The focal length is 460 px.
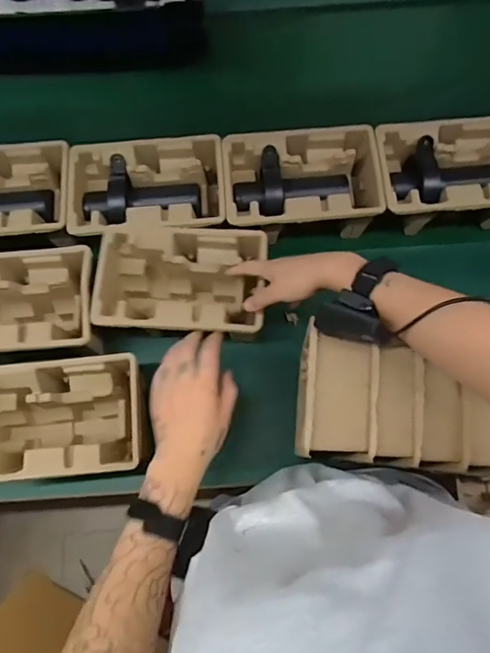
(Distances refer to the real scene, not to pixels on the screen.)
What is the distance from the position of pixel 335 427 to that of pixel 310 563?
167 millimetres

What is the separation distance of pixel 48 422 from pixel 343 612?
54.2 centimetres

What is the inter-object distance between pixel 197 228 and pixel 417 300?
1.100ft

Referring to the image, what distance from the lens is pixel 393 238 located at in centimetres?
78.2

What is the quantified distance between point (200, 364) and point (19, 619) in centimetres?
41.0

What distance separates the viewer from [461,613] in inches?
7.98

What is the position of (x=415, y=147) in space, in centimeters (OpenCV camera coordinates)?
(25.2, -26.3, 67.5)

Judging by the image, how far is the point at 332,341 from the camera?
0.471m

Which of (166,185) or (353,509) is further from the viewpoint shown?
(166,185)

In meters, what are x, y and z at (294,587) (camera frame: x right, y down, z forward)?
(0.028, 0.147, 0.258)

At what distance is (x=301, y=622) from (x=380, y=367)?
27.8cm

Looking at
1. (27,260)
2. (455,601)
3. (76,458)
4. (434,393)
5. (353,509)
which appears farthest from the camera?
(27,260)

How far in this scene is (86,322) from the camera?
1.981 ft

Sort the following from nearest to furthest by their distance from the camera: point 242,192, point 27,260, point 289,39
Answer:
point 27,260
point 242,192
point 289,39

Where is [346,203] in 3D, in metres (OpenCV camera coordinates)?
(0.142, -0.172, 0.644)

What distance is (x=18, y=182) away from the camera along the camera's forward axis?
70.8 centimetres

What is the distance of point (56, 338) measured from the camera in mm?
609

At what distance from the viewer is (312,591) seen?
250mm

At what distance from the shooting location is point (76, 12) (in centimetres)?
81.1

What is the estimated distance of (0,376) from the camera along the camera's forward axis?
0.589 m

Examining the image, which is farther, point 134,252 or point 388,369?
point 134,252

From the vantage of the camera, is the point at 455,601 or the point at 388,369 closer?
the point at 455,601

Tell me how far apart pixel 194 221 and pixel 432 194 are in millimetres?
344
